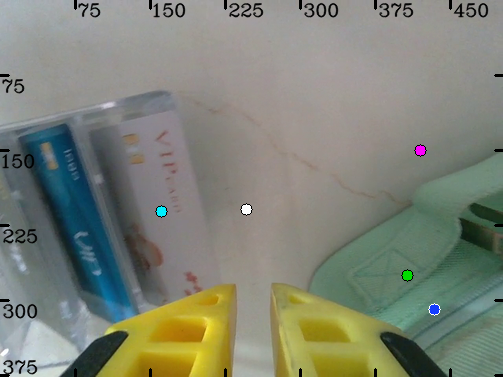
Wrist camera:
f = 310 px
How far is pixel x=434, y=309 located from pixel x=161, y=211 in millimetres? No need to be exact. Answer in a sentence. Measured point to point, pixel x=434, y=309 and pixel x=161, y=211 are 115 millimetres apart.
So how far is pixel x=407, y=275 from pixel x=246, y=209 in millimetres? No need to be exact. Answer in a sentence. Taking depth into account, pixel x=407, y=275 and pixel x=246, y=209 are 89 millimetres apart.
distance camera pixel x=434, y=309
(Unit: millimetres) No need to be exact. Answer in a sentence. Pixel x=434, y=309 lies at roughly 122 millimetres from the camera.
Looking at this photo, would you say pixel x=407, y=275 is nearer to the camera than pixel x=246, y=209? Yes
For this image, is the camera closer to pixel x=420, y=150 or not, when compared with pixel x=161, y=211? No
